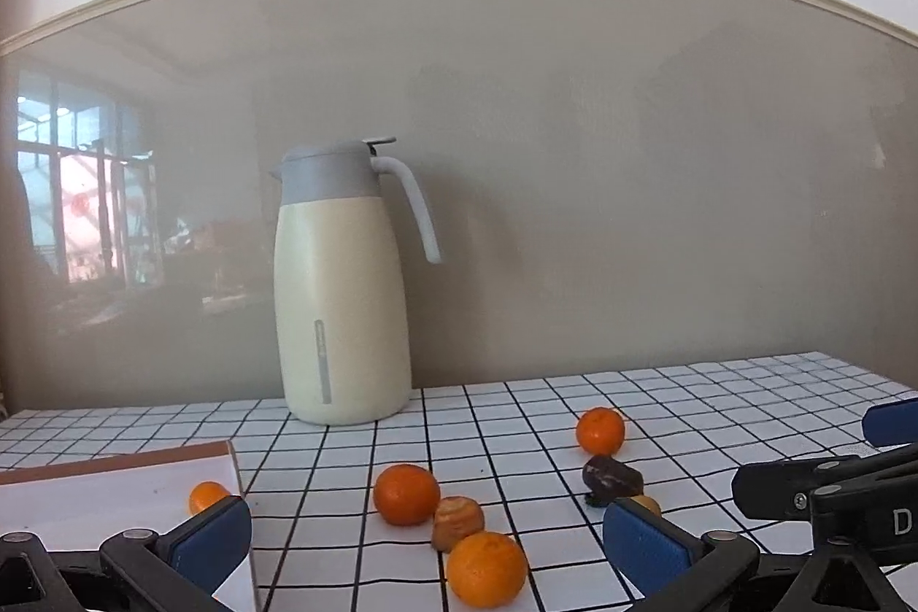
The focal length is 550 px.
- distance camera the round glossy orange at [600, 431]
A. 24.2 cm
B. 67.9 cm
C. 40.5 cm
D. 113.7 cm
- C
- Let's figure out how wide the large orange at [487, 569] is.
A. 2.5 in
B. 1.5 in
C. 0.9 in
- B
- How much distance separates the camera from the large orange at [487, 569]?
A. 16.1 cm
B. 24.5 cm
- B
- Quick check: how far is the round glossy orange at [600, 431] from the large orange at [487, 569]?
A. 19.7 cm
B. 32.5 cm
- A
